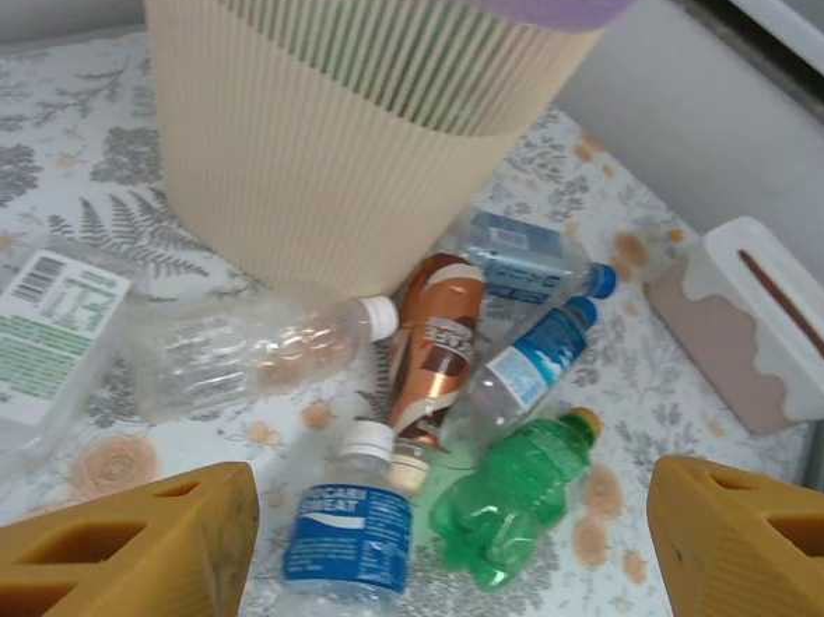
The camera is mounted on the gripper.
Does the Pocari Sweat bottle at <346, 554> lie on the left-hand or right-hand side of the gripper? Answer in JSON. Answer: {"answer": "left"}
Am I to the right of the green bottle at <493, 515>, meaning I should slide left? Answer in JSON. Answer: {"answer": false}
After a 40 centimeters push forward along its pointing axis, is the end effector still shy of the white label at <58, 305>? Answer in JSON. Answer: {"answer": false}
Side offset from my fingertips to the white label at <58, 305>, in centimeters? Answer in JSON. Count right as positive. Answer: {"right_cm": -21.3}
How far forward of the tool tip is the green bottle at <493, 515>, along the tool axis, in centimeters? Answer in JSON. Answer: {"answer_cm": 15.0}
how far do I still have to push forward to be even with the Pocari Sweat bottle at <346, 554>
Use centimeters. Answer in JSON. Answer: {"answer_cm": 11.4}
